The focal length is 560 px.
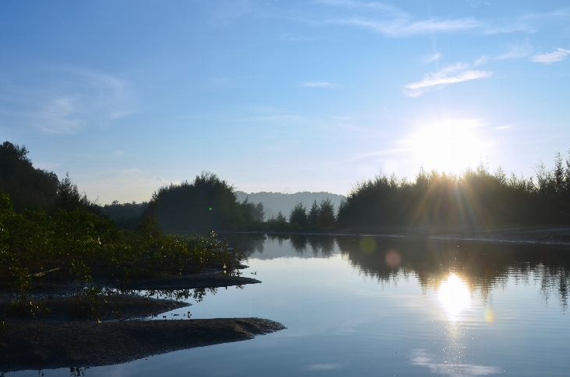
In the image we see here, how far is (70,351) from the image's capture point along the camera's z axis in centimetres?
725

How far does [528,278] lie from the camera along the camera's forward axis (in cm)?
1501

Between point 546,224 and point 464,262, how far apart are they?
21.5 metres

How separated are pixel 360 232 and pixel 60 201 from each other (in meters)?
28.8

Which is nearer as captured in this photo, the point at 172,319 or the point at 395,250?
the point at 172,319

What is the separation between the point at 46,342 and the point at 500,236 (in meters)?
32.2

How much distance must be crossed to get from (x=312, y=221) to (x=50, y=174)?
36037 millimetres

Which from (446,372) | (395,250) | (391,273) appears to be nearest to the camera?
(446,372)

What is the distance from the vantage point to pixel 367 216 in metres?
60.4

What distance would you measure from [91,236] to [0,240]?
683cm

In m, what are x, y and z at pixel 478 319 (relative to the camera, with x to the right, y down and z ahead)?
(3.37, 2.28, 9.85)

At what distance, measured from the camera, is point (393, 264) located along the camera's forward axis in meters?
20.1

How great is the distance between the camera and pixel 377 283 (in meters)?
15.2

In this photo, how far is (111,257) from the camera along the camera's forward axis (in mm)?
15857

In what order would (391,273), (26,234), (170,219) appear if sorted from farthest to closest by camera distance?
(170,219)
(391,273)
(26,234)

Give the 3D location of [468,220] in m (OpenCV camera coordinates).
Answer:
(15.40, 2.71, 47.48)

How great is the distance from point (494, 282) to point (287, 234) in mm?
46506

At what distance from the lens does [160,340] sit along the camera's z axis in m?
8.13

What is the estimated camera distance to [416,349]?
7.81 metres

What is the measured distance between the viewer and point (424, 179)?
57995 millimetres

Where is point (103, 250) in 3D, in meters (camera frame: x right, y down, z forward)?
(-5.17, 1.76, 15.87)

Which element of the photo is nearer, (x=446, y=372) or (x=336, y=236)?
(x=446, y=372)

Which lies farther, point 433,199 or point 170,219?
point 170,219
